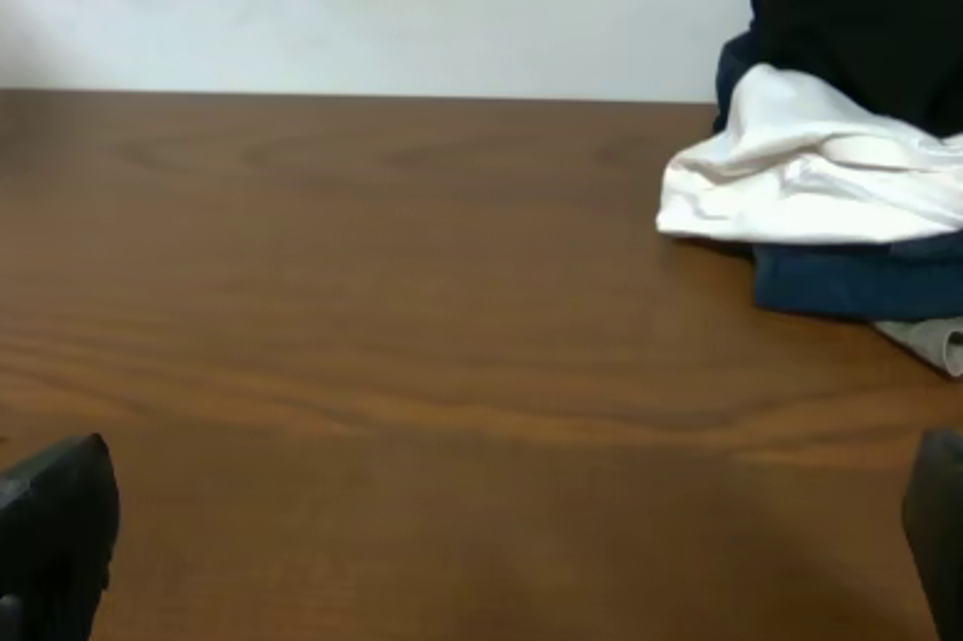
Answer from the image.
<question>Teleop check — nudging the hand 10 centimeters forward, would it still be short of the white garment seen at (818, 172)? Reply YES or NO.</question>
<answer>YES.</answer>
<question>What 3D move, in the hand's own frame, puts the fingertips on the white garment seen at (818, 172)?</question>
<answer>Shift 5.8 inches right, 2.9 inches down and 11.2 inches forward.</answer>
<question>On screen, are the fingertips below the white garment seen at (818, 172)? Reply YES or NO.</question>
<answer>YES.</answer>
